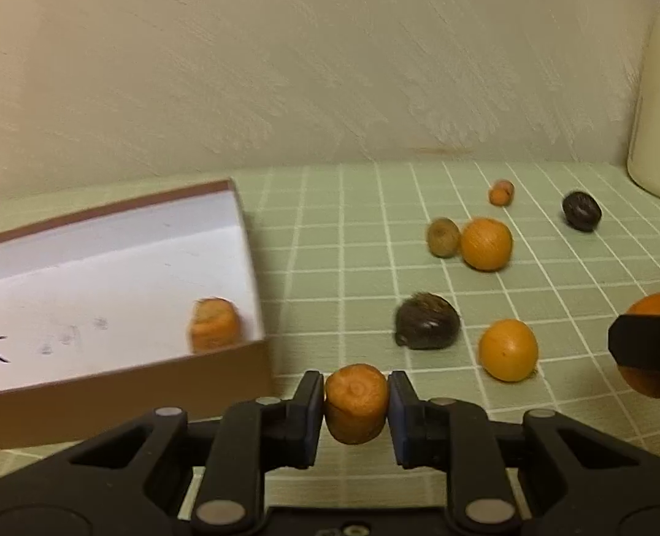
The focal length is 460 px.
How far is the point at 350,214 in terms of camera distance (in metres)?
0.408

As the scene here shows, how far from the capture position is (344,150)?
526 mm

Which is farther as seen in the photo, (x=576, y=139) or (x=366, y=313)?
(x=576, y=139)

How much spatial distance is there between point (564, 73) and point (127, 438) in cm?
56.2

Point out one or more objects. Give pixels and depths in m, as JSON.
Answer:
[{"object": "dark round fruit", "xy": [581, 210], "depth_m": 0.354}, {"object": "brownish fruit", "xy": [443, 236], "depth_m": 0.329}, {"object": "small stubby orange fruit", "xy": [356, 403], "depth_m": 0.136}, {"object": "brown box", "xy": [79, 390], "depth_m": 0.193}]

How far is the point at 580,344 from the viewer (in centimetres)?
25.0

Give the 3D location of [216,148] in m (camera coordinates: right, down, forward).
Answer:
(-0.136, -0.143, 0.525)

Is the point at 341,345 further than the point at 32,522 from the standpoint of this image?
Yes

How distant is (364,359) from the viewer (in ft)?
0.844

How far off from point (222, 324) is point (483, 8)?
430 millimetres

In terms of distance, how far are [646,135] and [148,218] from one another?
52.3cm

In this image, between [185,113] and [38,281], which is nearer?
[38,281]

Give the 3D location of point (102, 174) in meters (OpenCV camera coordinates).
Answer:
(-0.298, -0.122, 0.538)

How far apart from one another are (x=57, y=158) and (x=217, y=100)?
24.1 centimetres

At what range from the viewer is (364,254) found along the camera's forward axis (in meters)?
0.352

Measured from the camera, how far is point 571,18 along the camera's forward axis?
1.384ft

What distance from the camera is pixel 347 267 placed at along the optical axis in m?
0.338

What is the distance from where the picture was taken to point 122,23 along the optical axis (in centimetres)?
43.8
